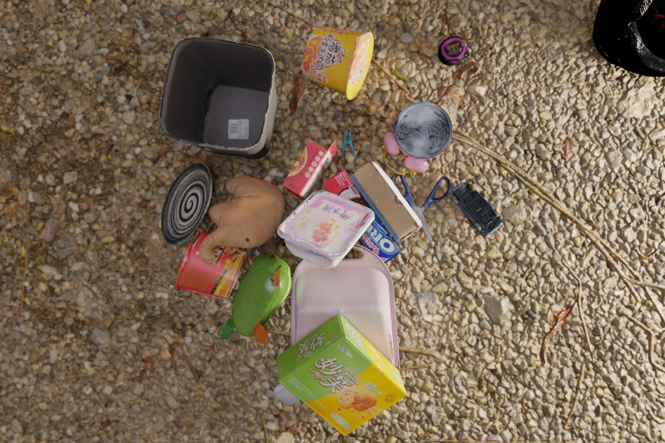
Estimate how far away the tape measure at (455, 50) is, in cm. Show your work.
Edges: (437, 52), (469, 52)
True size ≈ 6.5 cm
Apparent size = 469 − 437 = 32 px
Focal length ≈ 570 px
Depth = focal length × true size / apparent size = 570 × 6.5 / 32 = 115.8 cm
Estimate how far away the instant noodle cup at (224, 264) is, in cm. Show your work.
Edges: (204, 230), (183, 290)
True size ≈ 13.0 cm
Apparent size = √((204 − 183)² + (290 − 230)²) = 64 px
Depth = focal length × true size / apparent size = 570 × 13.0 / 64 = 115.8 cm
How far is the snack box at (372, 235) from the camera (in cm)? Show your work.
Edges: (334, 174), (390, 260)
True size ≈ 20.9 cm
Apparent size = √((390 − 334)² + (260 − 174)²) = 103 px
Depth = focal length × true size / apparent size = 570 × 20.9 / 103 = 115.7 cm
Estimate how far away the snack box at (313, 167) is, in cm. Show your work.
Edges: (333, 141), (296, 196)
True size ≈ 13.4 cm
Apparent size = √((333 − 296)² + (196 − 141)²) = 66 px
Depth = focal length × true size / apparent size = 570 × 13.4 / 66 = 115.7 cm
